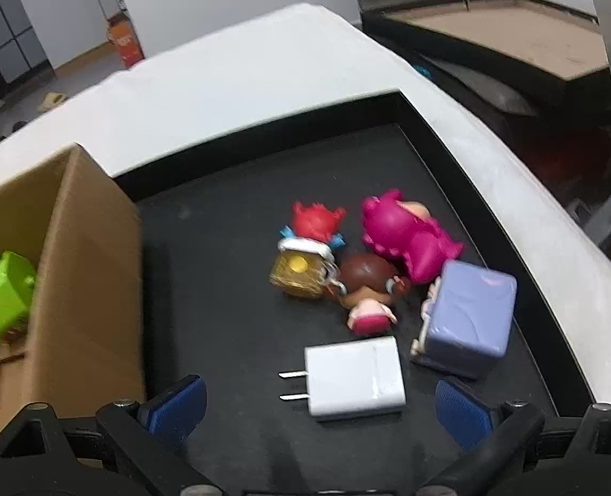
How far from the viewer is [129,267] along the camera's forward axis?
8.86 inches

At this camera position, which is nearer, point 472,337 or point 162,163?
point 472,337

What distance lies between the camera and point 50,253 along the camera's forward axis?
157 millimetres

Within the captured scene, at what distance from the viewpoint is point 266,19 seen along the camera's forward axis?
0.568 meters

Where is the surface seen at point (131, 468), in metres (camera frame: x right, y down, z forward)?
(-0.034, 0.041, 0.063)

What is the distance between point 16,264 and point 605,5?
48.8cm

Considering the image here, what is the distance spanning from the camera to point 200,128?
38.9cm

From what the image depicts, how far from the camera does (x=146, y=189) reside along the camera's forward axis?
310 millimetres

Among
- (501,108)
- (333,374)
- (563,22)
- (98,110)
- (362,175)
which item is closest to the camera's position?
(333,374)

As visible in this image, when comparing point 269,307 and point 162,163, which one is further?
point 162,163

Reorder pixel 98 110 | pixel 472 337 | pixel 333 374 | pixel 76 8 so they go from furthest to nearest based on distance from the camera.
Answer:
1. pixel 76 8
2. pixel 98 110
3. pixel 333 374
4. pixel 472 337

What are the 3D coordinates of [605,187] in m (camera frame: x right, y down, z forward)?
(0.520, -0.121, 0.553)

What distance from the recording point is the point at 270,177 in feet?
0.996

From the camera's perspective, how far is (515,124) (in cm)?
36.9

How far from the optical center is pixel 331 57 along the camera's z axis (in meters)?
0.437

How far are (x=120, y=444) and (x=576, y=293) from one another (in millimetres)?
234

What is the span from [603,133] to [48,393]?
0.723m

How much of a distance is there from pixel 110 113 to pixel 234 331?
0.413m

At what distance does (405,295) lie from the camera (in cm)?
22.4

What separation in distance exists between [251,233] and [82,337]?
140 millimetres

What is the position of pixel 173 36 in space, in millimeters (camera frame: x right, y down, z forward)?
(-509, -819, 1327)

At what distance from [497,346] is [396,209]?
9.8 cm

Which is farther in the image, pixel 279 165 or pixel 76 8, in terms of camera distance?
pixel 76 8
